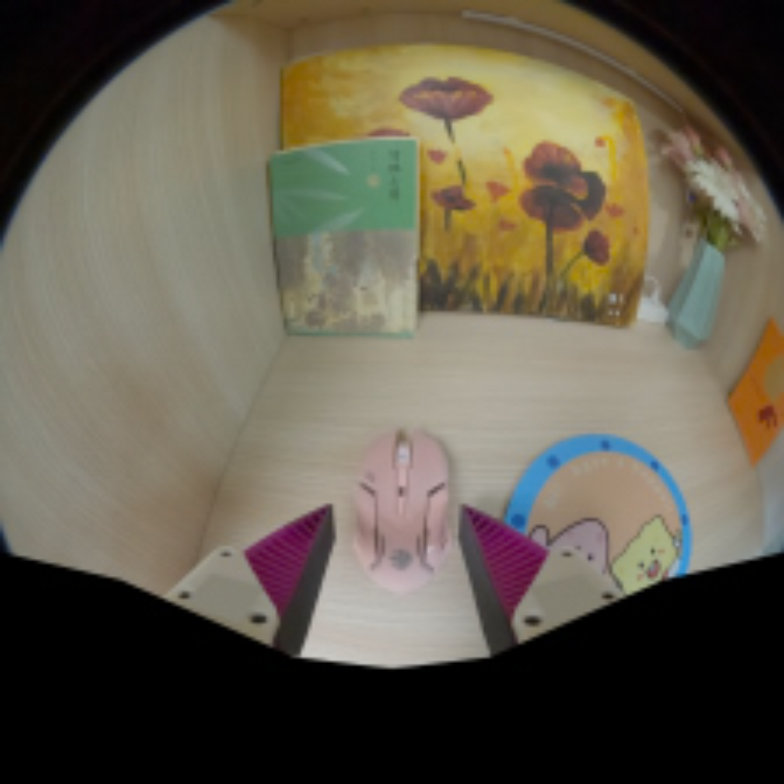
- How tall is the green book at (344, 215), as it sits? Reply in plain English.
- Its top is 22.2cm up.
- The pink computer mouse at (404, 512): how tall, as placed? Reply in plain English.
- I'd say 3.9cm.
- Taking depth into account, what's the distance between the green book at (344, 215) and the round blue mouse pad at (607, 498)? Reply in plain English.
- Around 37.9cm.
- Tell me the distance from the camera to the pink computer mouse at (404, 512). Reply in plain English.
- 18.1cm or so.
